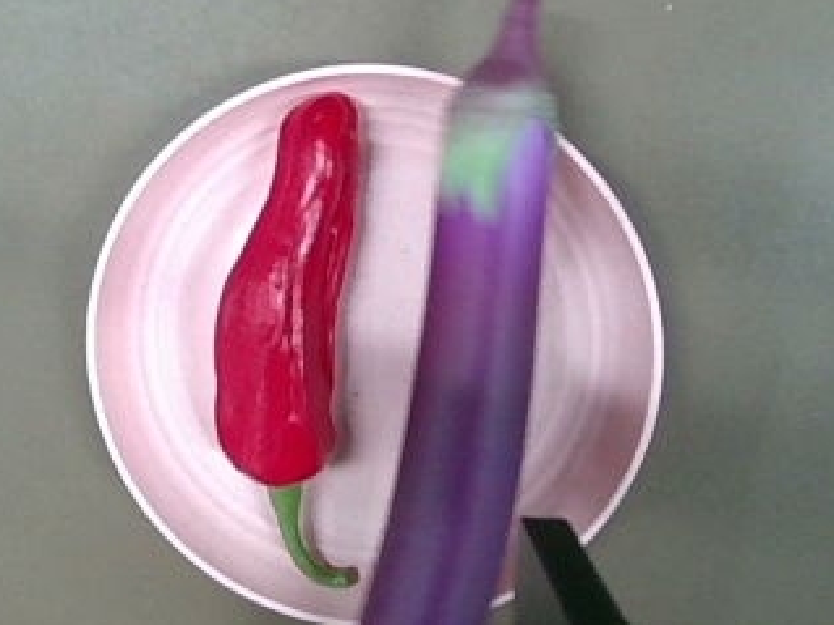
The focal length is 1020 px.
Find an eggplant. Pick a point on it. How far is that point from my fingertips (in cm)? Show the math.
Where the fingertips would meet: at (219, 574), depth: about 16.4 cm
Eggplant: at (456, 390), depth: about 31.3 cm
Forward = object depth - fingertip depth = 31.3 - 16.4 = 14.9 cm
Right of the fingertips: about 6.4 cm
Down from the fingertips: about -0.1 cm
Straight-line distance = sqrt(forward^2 + right^2 + down^2) = sqrt(14.9^2 + 6.4^2 + (-0.1)^2) = 16.2 cm
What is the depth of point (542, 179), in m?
0.30
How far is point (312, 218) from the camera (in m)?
0.34
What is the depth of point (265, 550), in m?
0.37
